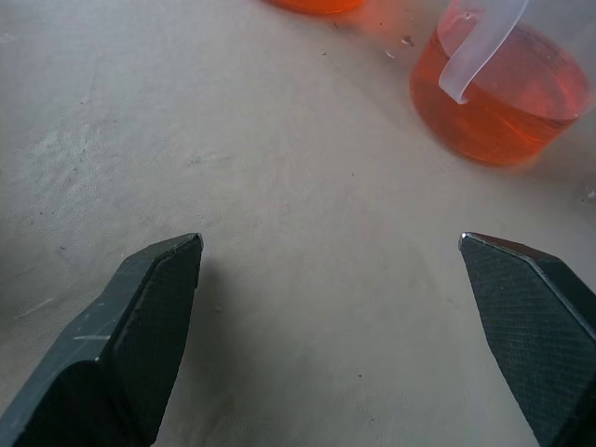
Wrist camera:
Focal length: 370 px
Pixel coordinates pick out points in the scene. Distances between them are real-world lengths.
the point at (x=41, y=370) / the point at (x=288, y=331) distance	5.8 centimetres.
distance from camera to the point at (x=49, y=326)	8.8 centimetres.
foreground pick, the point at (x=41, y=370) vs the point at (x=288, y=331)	The point at (x=41, y=370).
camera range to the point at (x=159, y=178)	11.6 centimetres.
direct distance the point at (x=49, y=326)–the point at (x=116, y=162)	5.2 centimetres.
